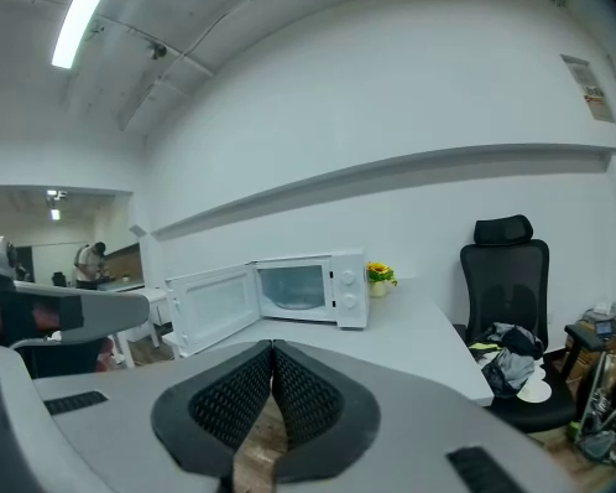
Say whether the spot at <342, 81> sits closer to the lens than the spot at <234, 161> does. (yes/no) yes
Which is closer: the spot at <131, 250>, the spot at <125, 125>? the spot at <125, 125>
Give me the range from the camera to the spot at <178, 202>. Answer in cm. 178 cm
